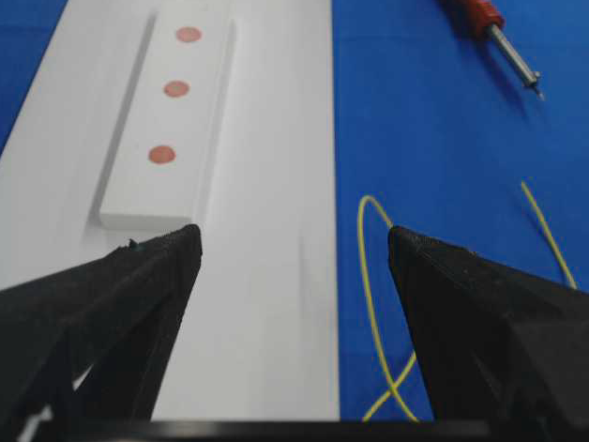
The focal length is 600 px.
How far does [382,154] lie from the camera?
0.433 meters

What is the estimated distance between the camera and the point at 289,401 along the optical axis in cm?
31.9

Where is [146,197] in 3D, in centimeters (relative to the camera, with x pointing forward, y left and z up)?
(36.8, 9.1, 1.5)

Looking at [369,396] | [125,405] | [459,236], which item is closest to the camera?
[125,405]

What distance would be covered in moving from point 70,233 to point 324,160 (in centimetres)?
18.2

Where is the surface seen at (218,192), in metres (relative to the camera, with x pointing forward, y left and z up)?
(0.411, 0.052, 0.019)

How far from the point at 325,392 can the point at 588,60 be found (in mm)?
362

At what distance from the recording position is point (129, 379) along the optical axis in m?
0.121

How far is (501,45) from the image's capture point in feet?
1.560

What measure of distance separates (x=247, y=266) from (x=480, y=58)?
0.269 metres

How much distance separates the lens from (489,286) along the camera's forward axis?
0.335 feet

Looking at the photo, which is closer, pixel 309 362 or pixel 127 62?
pixel 309 362

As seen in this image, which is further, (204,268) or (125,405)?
(204,268)

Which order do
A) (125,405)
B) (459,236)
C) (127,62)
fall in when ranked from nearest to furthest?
1. (125,405)
2. (459,236)
3. (127,62)

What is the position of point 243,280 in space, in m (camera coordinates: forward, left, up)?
(0.366, 0.031, -0.036)

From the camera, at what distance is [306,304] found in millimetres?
359

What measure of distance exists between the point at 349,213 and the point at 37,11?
0.325 m

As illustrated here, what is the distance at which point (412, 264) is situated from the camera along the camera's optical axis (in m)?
0.136

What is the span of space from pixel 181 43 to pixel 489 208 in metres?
0.260

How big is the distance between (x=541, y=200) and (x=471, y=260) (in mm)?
317

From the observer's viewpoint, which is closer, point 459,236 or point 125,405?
point 125,405

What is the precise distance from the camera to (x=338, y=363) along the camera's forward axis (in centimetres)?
33.3

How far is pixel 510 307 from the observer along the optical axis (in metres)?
0.091
